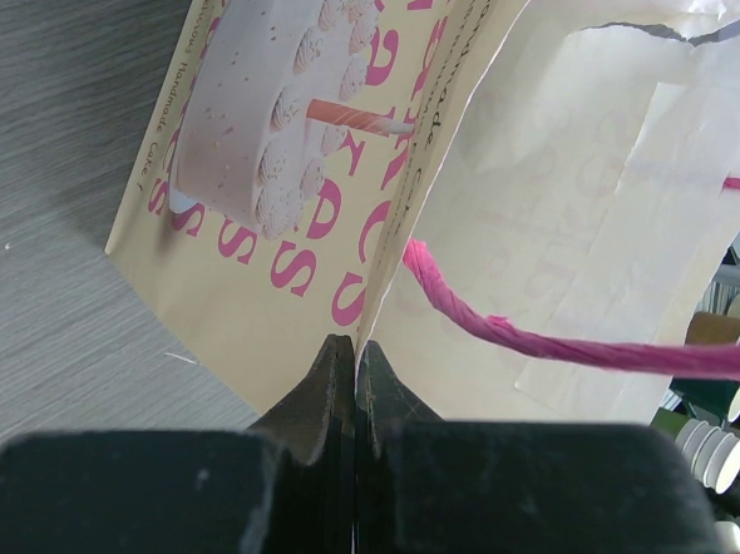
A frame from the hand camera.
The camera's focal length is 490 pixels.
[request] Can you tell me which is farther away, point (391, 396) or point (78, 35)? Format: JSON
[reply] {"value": "point (78, 35)"}
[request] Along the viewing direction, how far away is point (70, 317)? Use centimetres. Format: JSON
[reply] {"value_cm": 29.3}
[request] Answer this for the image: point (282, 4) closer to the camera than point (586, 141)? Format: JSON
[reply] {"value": true}
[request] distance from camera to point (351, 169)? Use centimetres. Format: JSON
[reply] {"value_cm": 15.5}
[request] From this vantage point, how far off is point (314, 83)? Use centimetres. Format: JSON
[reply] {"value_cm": 17.0}
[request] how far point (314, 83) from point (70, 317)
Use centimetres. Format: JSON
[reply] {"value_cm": 22.2}
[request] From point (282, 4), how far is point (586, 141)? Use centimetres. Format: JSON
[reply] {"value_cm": 15.3}
